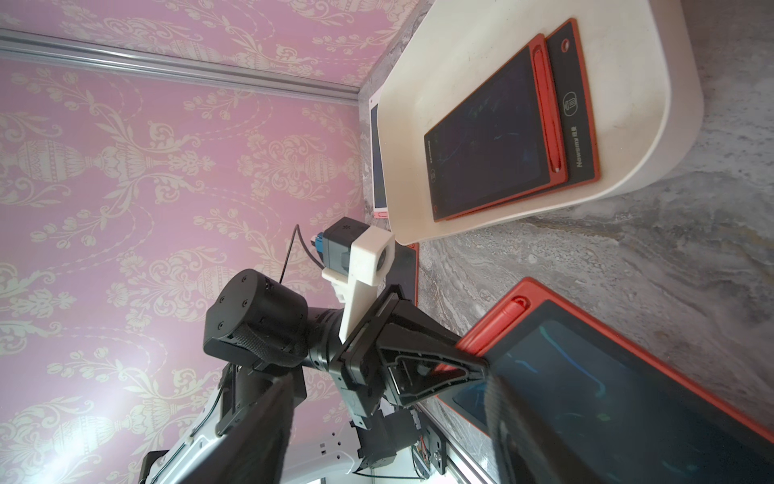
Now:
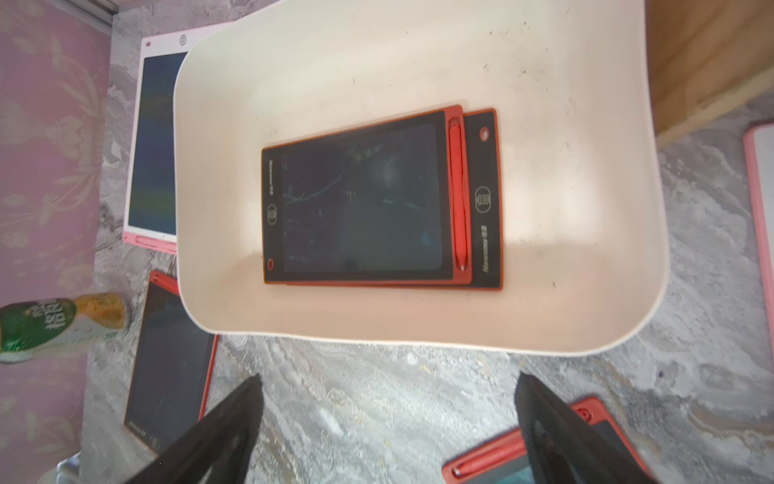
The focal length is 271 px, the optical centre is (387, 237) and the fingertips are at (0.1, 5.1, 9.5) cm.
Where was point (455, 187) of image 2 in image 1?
[543, 103]
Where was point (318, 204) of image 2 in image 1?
[456, 158]
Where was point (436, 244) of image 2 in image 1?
[534, 157]
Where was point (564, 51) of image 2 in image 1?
out of view
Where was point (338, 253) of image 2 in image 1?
[471, 188]
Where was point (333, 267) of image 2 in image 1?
[469, 199]
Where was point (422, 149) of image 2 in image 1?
[516, 85]
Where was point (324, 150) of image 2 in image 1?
[455, 119]
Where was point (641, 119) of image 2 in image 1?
out of view
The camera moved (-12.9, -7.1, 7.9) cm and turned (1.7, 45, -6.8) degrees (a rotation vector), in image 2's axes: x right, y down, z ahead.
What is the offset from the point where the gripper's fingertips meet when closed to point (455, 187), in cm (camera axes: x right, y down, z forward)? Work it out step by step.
Same point in image 1: (543, 103)
Lens distortion: small
Without the rotation = (543, 103) rotated by (-1.7, -45, 6.8) degrees = (326, 133)
Disparity in x = 326 - 455 = -129 px
Pixels from centre = 326 - 387 = -61 px
Depth = (focal length · move right - pixels from centre · move ahead) / disparity = (271 · (-12.9) - (-61) · 7.9) / (-129) = (-3495.9 - (-481.9)) / (-129) = -3014 / (-129) = 23.4 cm
Right of the camera ≈ 5.9 cm
Down from the camera ≈ -4.0 cm
From the fingertips = (right, down, depth) - fingertips = (5.9, -4.0, 23.4) - (0.1, 5.1, 9.5) = (5.8, -9.1, 13.9) cm
Would the fingertips close on that exact spot? no
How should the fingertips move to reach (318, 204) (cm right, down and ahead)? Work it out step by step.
Same point in image 1: (456, 158)
Lens distortion: small
Without the rotation = (456, 158) rotated by (-1.7, -45, 6.8) degrees = (237, 154)
Disparity in x = 237 - 318 = -81 px
Pixels from centre = 237 - 387 = -150 px
Depth = (focal length · move right - pixels from centre · move ahead) / disparity = (271 · (-12.9) - (-150) · 7.9) / (-81) = (-3495.9 - (-1185)) / (-81) = -2310.9 / (-81) = 28.5 cm
Right of the camera ≈ -7.2 cm
Down from the camera ≈ -3.2 cm
From the fingertips = (right, down, depth) - fingertips = (-7.2, -3.2, 28.5) - (0.1, 5.1, 9.5) = (-7.3, -8.3, 19.0) cm
Would the fingertips close on that exact spot? no
